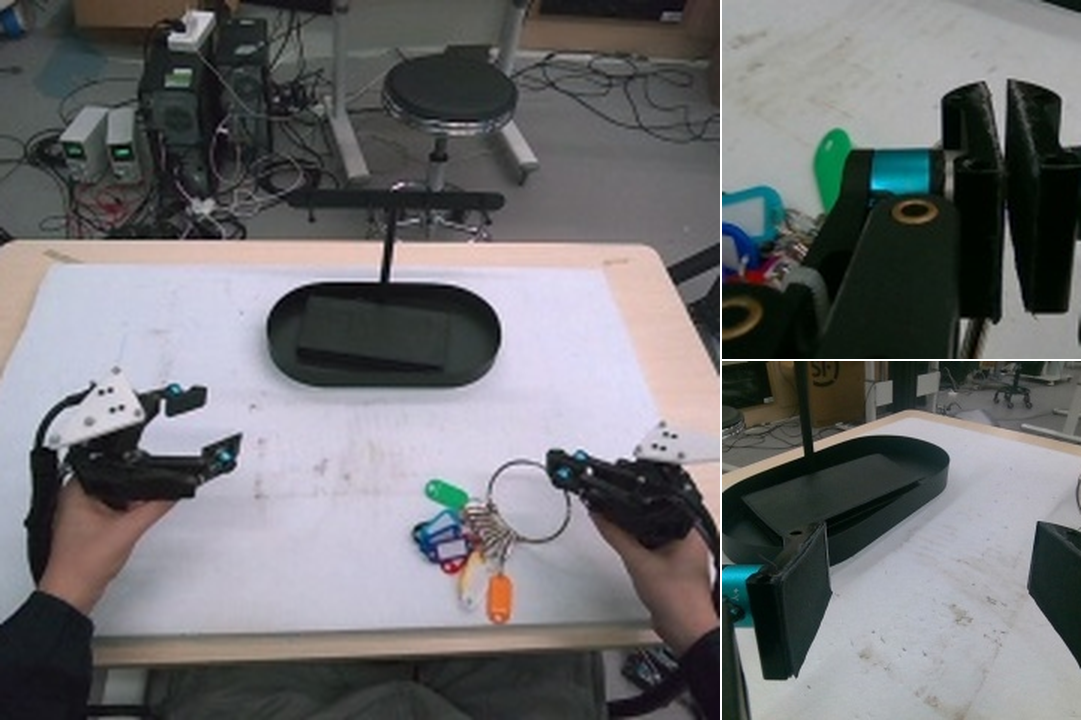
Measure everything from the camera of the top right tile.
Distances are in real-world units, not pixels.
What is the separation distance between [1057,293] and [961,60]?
0.187 m

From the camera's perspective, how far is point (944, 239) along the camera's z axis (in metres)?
0.065

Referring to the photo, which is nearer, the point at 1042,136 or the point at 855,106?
the point at 1042,136

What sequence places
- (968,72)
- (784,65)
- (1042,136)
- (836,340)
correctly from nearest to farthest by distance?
(836,340) < (1042,136) < (968,72) < (784,65)

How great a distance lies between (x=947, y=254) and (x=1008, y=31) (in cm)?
22.2

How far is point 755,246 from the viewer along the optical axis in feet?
0.623

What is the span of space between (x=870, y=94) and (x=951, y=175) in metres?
0.175

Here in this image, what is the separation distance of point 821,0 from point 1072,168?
0.278 metres

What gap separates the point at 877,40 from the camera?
282mm

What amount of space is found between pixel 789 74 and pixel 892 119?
0.234ft

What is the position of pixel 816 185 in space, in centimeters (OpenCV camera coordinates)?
(-3.3, 0.2, 22.0)

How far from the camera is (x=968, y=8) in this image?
0.931ft

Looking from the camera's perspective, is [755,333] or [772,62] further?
[772,62]

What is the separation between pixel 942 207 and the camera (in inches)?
2.81

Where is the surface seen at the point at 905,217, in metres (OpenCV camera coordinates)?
(0.001, 0.005, 0.070)

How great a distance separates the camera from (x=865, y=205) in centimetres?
8.1

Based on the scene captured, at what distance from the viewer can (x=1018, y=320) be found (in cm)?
16.3

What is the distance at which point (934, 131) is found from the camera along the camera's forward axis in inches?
8.89

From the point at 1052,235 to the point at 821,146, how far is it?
0.533 ft

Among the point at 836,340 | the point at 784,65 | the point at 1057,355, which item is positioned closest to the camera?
the point at 836,340

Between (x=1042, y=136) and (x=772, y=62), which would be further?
(x=772, y=62)

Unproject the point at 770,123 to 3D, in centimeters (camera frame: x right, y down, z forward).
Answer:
(-6.0, -2.6, 25.4)

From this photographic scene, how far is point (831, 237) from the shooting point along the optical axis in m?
0.075
